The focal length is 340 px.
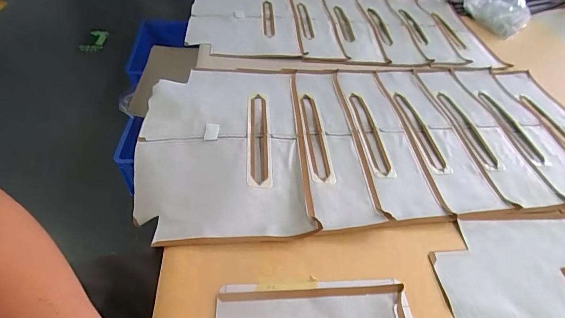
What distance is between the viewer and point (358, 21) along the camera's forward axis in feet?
2.606

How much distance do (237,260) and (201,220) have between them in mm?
65

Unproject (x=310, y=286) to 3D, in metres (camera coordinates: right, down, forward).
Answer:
(0.029, 0.133, 0.358)

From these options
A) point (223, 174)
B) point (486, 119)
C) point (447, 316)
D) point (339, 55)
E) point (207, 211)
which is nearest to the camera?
point (447, 316)

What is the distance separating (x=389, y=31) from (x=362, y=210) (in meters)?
0.539

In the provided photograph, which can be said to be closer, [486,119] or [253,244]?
[253,244]

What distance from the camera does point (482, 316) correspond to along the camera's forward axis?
0.348m

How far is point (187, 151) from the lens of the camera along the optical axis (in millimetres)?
476

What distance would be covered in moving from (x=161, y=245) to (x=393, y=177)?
12.06 inches

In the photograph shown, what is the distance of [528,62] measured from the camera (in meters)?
0.728

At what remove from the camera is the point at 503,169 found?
49.2cm

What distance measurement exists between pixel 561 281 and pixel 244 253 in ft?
1.177

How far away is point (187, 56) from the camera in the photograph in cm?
162.9

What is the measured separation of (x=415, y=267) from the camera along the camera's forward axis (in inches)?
14.94

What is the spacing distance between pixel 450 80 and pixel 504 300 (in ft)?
1.430

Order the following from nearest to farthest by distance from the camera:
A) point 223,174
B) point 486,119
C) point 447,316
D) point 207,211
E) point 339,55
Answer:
point 447,316, point 207,211, point 223,174, point 486,119, point 339,55

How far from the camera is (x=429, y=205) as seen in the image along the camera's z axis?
44.0 cm

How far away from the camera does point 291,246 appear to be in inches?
15.14

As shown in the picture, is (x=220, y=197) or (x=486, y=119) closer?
(x=220, y=197)

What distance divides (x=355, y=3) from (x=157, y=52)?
108.9cm

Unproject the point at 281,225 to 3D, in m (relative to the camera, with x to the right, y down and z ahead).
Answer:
(-0.001, 0.077, 0.401)

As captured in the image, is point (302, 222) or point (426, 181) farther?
point (426, 181)

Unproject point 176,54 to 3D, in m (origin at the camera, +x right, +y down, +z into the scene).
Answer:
(-0.501, -0.496, 1.647)
